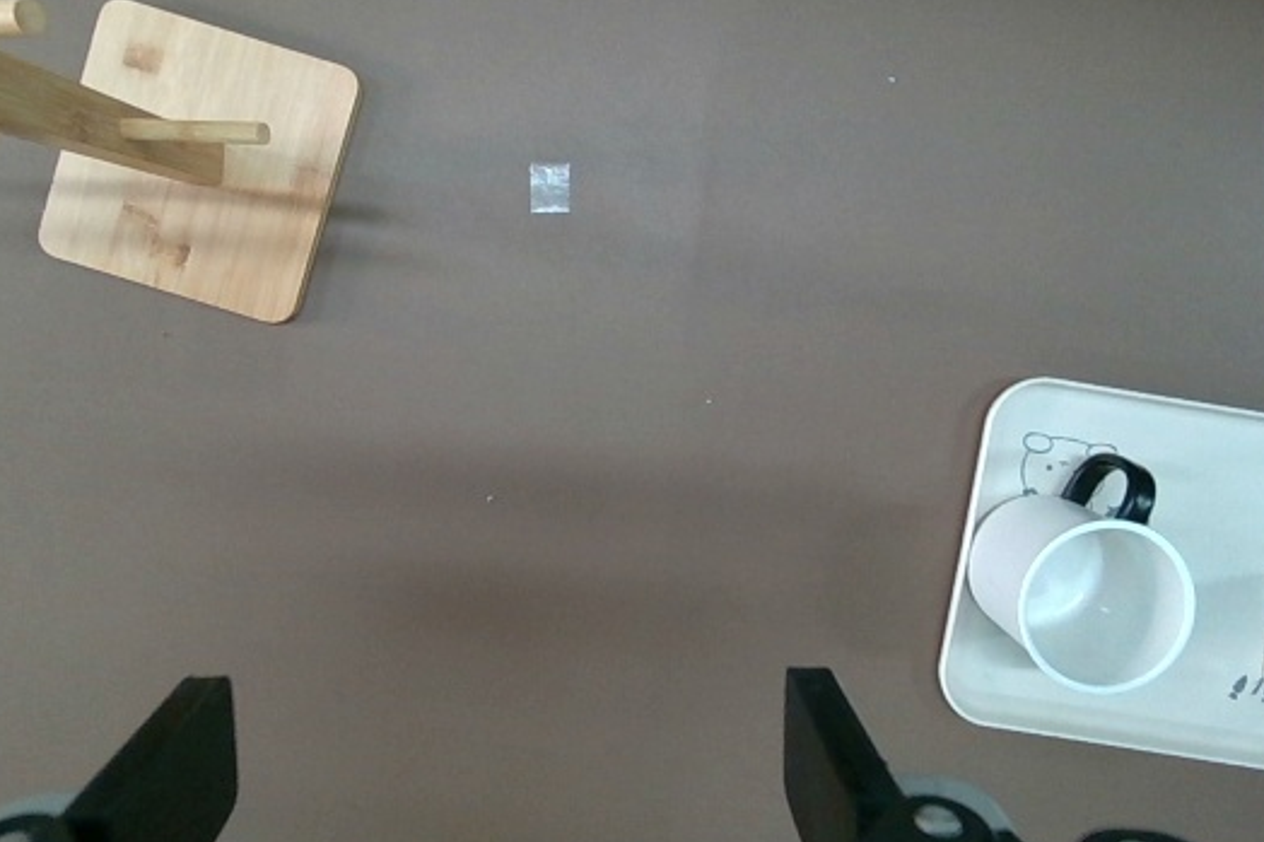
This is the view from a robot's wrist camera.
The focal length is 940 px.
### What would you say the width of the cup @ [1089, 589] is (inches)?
Around 3.8 inches

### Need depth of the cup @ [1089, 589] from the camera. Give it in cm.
Around 58.0 centimeters

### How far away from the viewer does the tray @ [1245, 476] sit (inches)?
Around 22.6 inches

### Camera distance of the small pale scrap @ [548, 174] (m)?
Around 0.567 meters

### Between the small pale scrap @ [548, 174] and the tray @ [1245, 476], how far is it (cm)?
Around 47.0 centimeters

